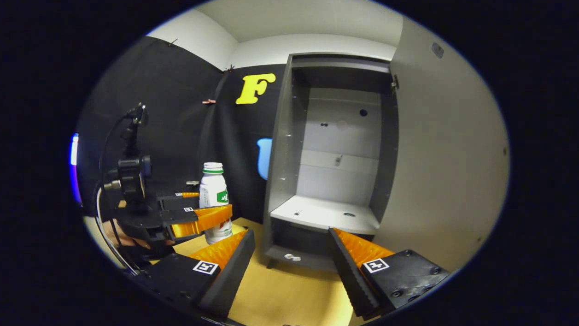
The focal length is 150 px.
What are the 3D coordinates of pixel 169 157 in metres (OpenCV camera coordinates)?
(-0.747, -0.043, 0.692)

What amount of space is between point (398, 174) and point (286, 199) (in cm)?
40.0

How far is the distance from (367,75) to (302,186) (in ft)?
1.945

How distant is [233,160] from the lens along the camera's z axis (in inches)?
36.39

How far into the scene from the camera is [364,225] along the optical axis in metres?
0.367

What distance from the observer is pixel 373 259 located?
0.234ft

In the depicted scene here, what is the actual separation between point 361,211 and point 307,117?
1.722ft

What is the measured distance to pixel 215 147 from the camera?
0.958 m

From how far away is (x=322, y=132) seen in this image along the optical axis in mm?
644

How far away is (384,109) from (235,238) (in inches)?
27.11

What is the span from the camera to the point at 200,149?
92.5 cm

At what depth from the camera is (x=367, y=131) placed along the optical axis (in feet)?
1.912

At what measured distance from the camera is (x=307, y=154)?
0.650 m

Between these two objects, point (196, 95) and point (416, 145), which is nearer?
point (416, 145)

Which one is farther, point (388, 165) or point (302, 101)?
point (302, 101)

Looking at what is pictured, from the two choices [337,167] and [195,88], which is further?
[195,88]

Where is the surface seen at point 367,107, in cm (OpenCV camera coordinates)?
(36.9, -30.3, 58.6)
